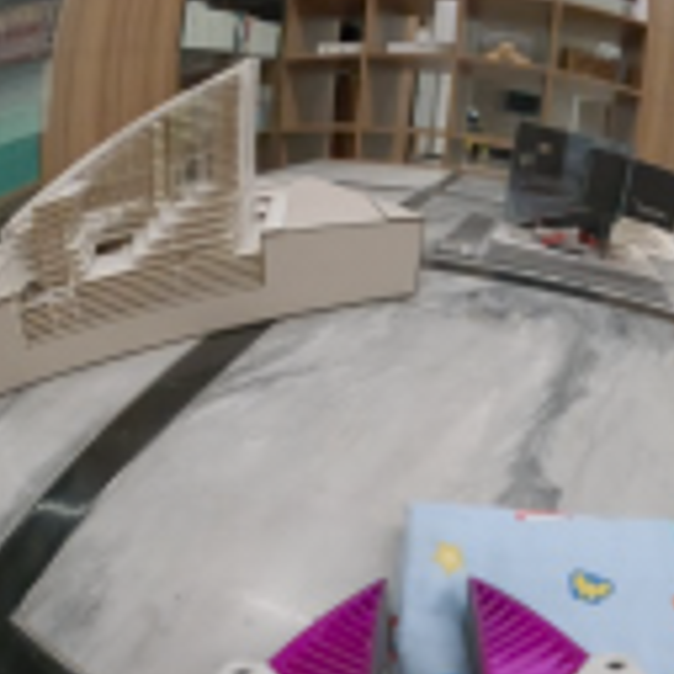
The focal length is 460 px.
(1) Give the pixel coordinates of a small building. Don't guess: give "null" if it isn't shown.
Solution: (130, 252)
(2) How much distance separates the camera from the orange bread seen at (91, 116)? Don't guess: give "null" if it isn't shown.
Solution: null
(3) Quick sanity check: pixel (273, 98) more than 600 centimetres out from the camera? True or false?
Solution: False.
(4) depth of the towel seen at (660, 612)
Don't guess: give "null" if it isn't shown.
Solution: 14.2 centimetres.
